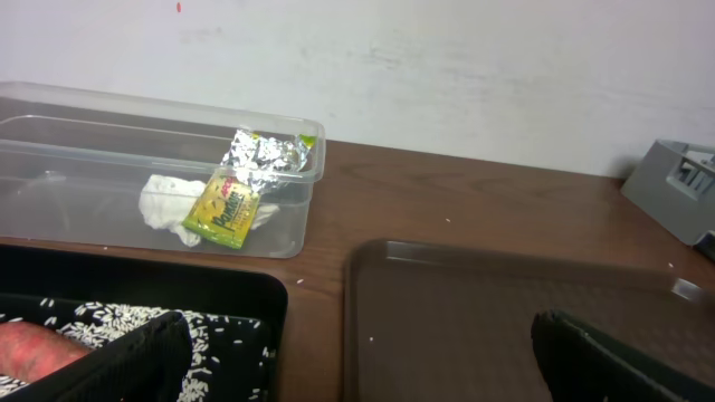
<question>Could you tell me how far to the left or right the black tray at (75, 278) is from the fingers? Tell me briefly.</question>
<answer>That's 21.0 centimetres to the left.</answer>
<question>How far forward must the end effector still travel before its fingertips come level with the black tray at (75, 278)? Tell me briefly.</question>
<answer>Approximately 14.1 centimetres.</answer>
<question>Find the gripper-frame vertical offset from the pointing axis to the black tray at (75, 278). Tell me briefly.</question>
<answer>It's 9.5 centimetres down in the gripper's frame.</answer>
